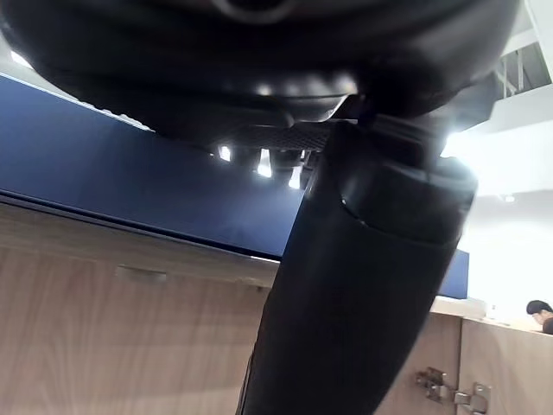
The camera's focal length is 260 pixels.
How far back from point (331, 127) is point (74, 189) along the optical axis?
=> It's 2.2 cm deeper.
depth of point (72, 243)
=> Approximately 10.0 cm.
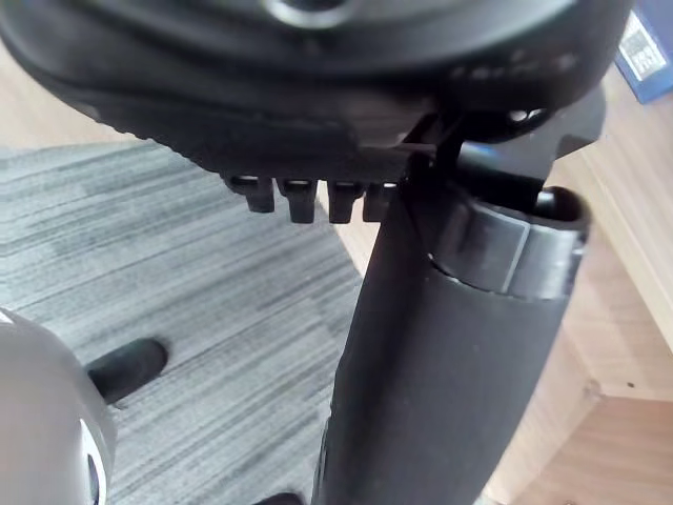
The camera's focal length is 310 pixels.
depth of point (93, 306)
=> Approximately 49.8 cm.
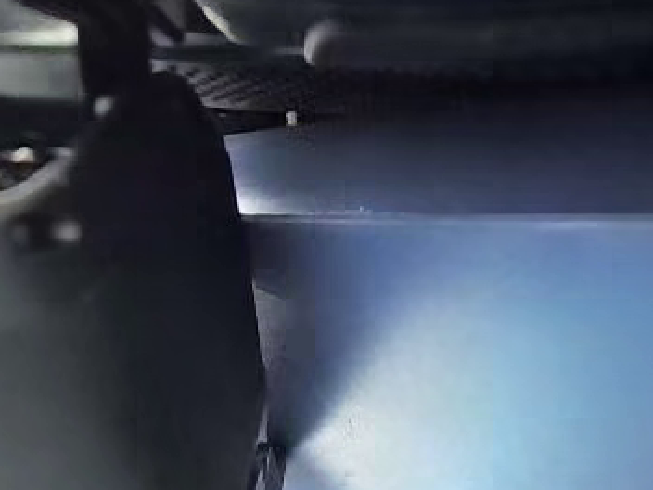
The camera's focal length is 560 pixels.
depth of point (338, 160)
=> Approximately 7.9 cm.
